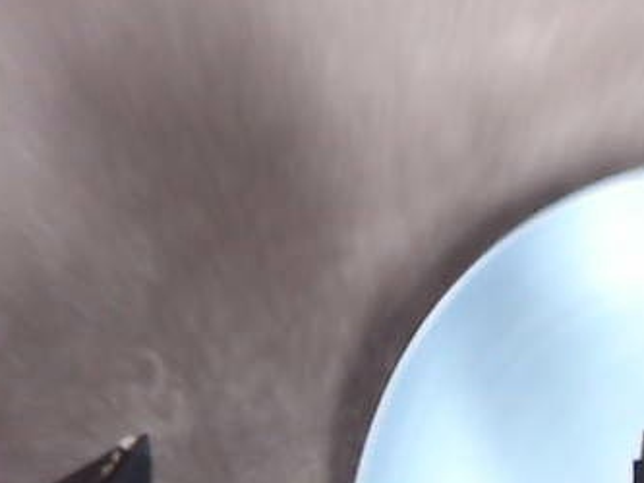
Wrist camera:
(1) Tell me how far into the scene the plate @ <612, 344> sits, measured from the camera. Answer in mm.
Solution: 229 mm.
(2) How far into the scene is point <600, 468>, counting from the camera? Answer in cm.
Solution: 22.1 cm.
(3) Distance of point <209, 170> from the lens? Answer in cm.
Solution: 24.9 cm.
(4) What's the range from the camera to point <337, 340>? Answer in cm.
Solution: 23.6 cm.
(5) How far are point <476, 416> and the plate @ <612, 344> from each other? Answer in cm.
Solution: 4.3 cm.
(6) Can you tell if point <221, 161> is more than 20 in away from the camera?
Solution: No.
